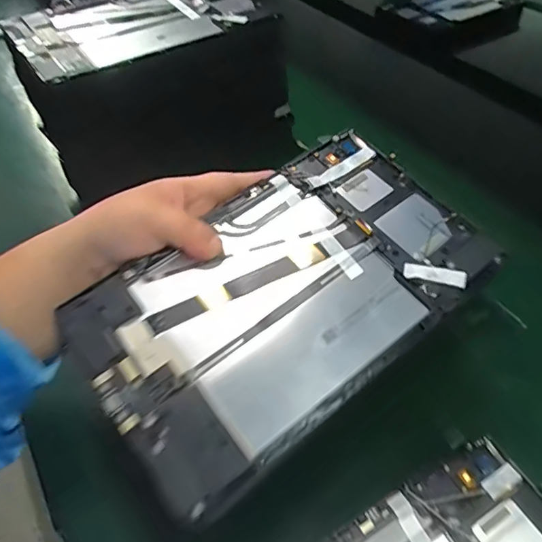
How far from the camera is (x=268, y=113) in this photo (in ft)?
1.96

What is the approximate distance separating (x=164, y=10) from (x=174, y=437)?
1.462ft

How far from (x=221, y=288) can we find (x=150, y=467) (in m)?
0.11

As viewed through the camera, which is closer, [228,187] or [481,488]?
[481,488]

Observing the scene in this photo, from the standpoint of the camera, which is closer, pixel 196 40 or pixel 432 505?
pixel 432 505

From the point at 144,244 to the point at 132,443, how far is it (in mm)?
114

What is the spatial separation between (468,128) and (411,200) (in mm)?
1051

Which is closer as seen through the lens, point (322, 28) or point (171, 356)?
point (171, 356)

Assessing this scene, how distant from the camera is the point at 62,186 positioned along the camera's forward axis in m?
0.60

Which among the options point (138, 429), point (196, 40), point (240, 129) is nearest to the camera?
point (138, 429)

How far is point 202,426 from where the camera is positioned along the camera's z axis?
26.9 cm

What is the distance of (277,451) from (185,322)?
91 mm

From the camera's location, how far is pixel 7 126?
2.343ft

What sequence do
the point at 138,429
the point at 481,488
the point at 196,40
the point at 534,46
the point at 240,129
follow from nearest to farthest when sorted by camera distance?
the point at 138,429, the point at 481,488, the point at 196,40, the point at 240,129, the point at 534,46

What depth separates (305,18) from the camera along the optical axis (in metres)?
1.15

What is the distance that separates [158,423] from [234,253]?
0.365 feet

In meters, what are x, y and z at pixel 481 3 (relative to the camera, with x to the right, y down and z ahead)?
(0.389, -0.493, 0.921)

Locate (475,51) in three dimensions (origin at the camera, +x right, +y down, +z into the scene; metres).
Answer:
(0.396, -0.425, 0.971)

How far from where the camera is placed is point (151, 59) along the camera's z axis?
0.46 meters

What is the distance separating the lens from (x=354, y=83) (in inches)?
51.32

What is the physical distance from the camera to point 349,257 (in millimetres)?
324

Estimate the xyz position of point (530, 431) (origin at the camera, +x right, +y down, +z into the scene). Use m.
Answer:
(0.193, 0.119, 0.384)

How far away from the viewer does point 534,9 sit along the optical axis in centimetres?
93.0
